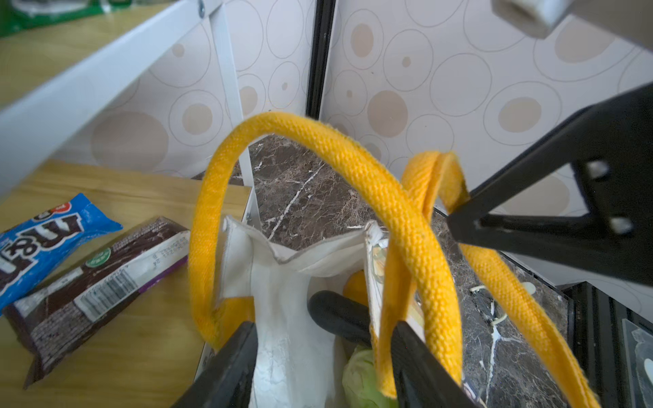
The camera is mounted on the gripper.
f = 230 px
[request] How far is the food at pixel x=55, y=318 beyond where the jaws currently end, along the gripper axis? In centimeters, please. Round it. Write numbers in words.
[reply] four centimetres
[request] The food at pixel x=55, y=318: left or right of the hand?
[reply] left
[request] gripper to the yellow strap at pixel x=395, y=203: go left or go right?
[reply] right
[request] vertical offset of the yellow strap at pixel x=395, y=203 from the tool axis in the tool frame? In centimeters, please. Round it. Write numbers in words.
[reply] up: five centimetres
